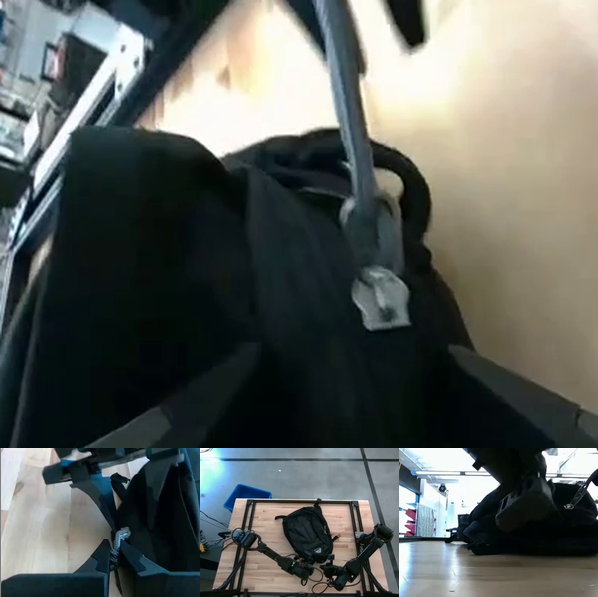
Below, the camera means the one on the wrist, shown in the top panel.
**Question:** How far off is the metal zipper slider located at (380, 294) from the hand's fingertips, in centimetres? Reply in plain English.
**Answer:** Distance from the claw tips to the metal zipper slider located at (380, 294) is estimated at 2.2 cm.

